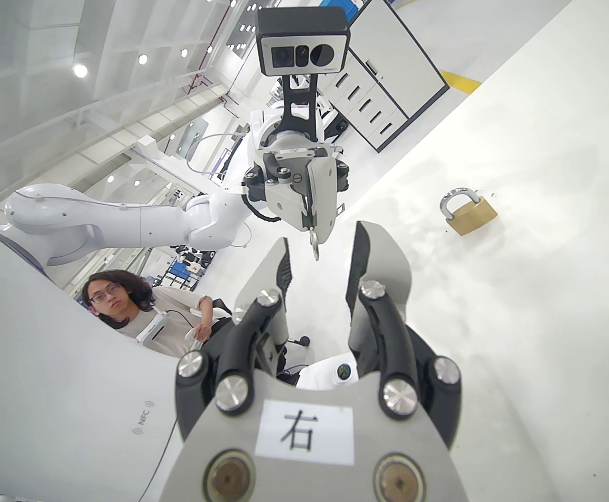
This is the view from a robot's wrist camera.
nearer the camera? pixel column 376, row 92 or pixel column 99, row 419

pixel column 99, row 419

Has pixel column 430, row 327 got more than 10 centimetres of space between it and the camera?

yes

distance camera the white table near column 524, row 143
(Unit: centimetres)

approximately 25.9 centimetres

40 centimetres: is the brass padlock near column 469, row 212 farther than that from the camera?

no

camera to pixel column 226, row 24 longer than camera to pixel column 95, row 343?

yes

From where the camera sits, does pixel column 345, row 76 lie nearer than pixel column 515, row 179?

no

Distance from the brass padlock near column 469, row 212 to the white table near column 524, row 143? (Unit: centimetres)

approximately 11.8 centimetres

